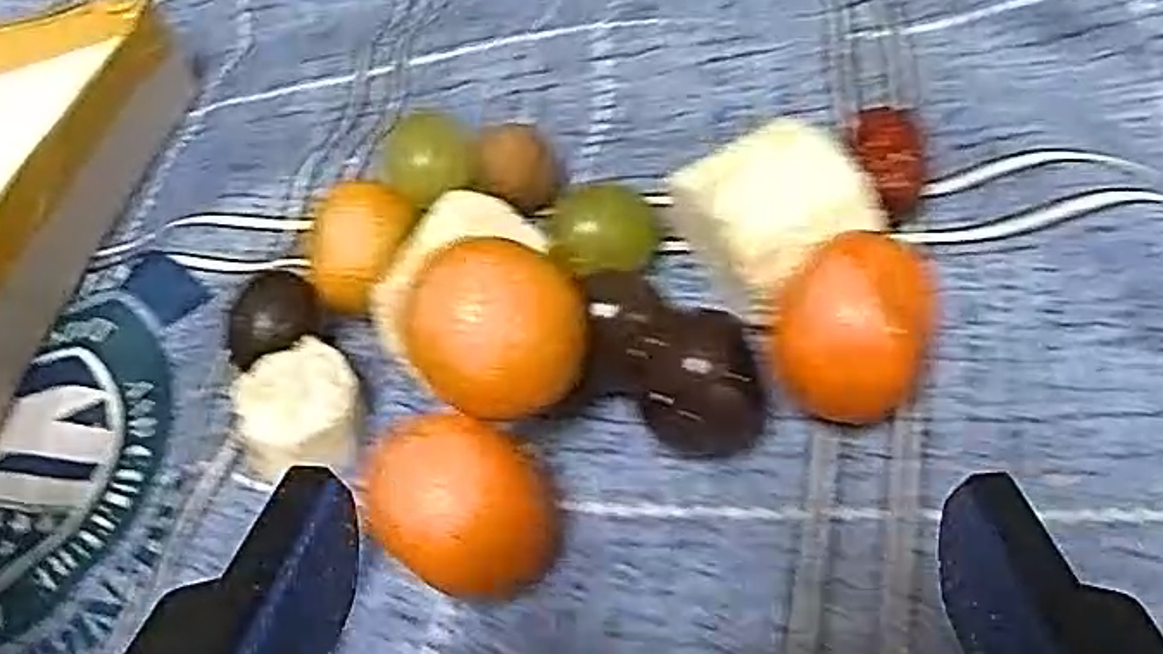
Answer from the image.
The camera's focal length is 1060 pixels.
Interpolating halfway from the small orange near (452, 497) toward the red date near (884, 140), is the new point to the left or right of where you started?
right
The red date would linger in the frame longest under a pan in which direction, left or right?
right
